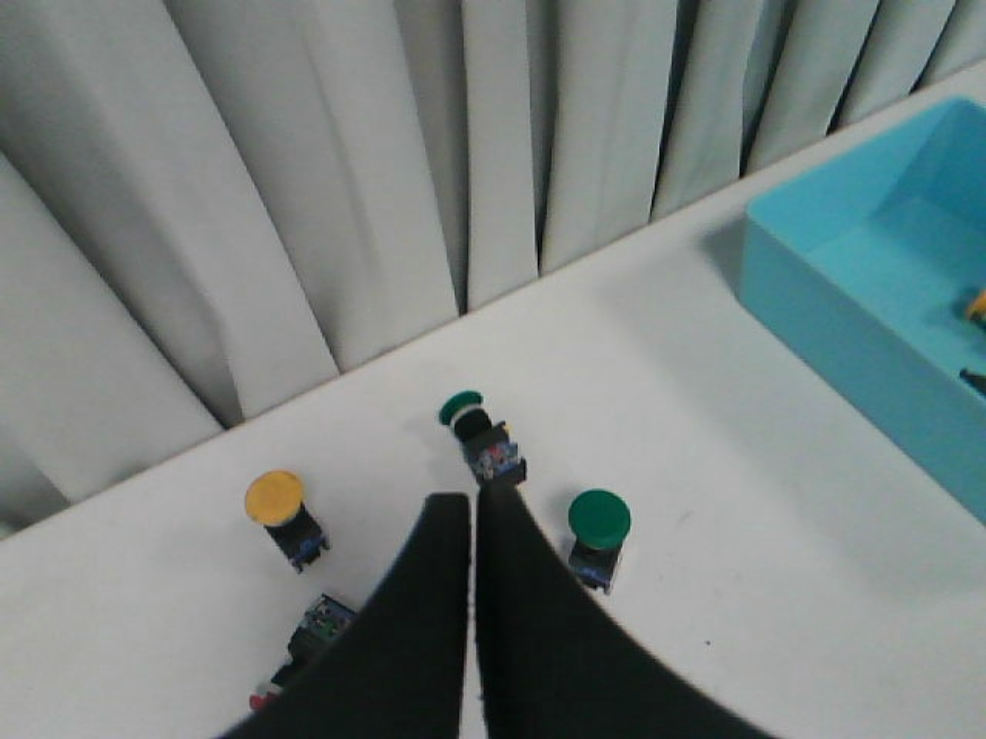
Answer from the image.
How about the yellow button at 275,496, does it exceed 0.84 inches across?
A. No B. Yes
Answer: B. Yes
